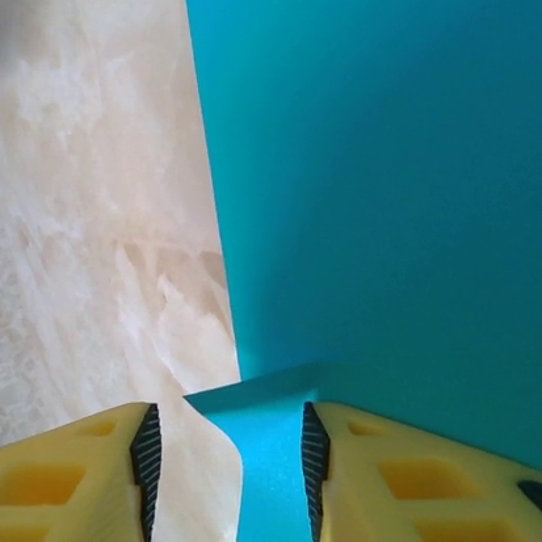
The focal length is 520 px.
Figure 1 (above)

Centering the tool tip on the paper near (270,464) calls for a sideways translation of 0.7 centimetres right.
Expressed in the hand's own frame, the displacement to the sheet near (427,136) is 2.4 centimetres right, 5.5 centimetres up and 0.5 centimetres back.
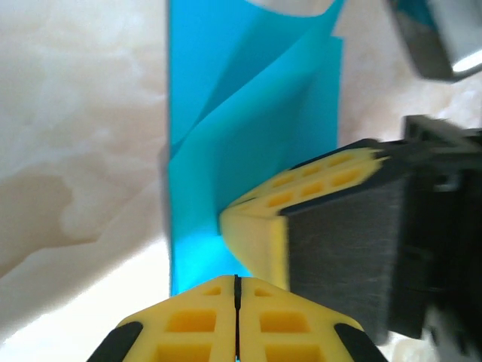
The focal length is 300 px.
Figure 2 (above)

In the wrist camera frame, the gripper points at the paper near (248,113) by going up.
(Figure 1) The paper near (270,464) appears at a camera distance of 10.3 centimetres.
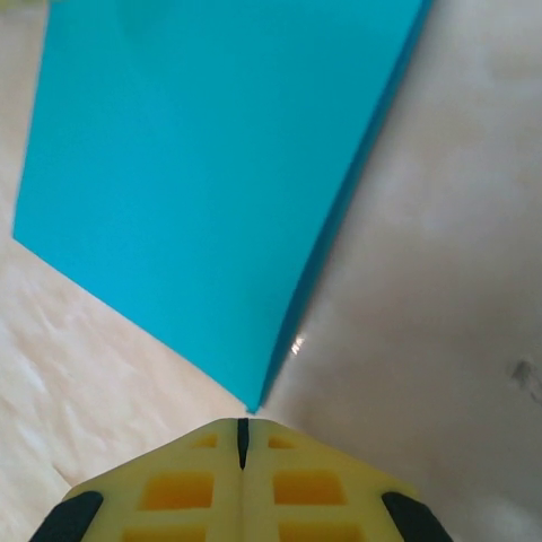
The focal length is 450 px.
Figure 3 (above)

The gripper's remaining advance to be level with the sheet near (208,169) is 3.6 centimetres.
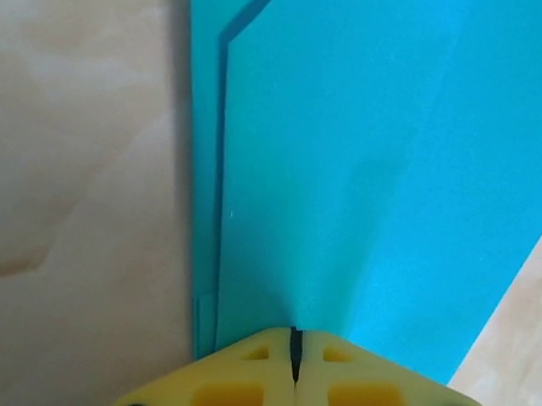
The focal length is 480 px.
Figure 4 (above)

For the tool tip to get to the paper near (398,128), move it 2.0 centimetres right, 3.9 centimetres up and 2.3 centimetres forward.
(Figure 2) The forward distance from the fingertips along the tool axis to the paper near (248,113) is 5.8 centimetres.
